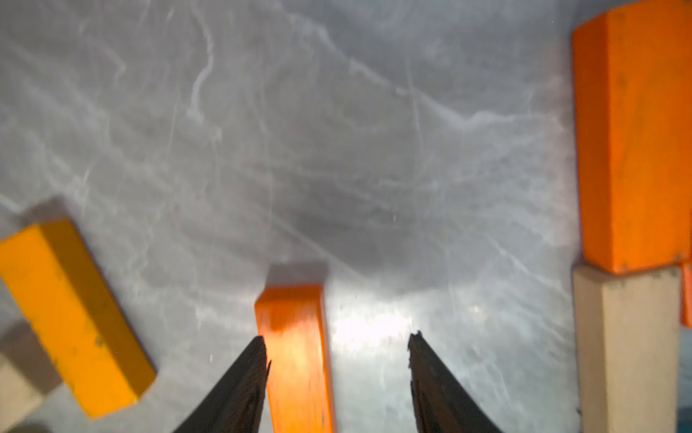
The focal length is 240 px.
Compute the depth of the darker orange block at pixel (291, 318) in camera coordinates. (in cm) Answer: 10.7 cm
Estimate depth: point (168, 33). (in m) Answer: 0.102 m
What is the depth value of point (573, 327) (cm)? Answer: 11.7 cm
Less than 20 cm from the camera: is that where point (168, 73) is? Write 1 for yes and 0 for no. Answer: 1
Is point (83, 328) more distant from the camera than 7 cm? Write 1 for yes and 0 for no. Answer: 1
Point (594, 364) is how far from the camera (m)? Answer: 0.109 m
